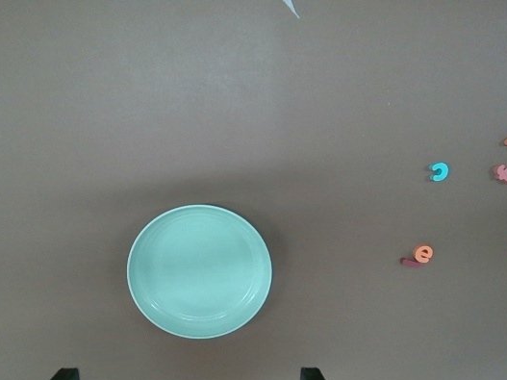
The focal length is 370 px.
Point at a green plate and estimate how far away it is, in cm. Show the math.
Location: (199, 262)
Opposite edges: (127, 271), (271, 271)
Apparent span = 271 - 127 = 144 px
Real span ≈ 19.7 cm
Depth = focal length * real span / apparent span = 370 * 19.7 / 144 = 50.6 cm
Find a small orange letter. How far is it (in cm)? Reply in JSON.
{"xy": [424, 252], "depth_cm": 53.4}
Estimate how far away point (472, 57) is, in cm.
46.4
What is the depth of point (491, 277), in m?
0.552
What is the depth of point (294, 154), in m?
0.492
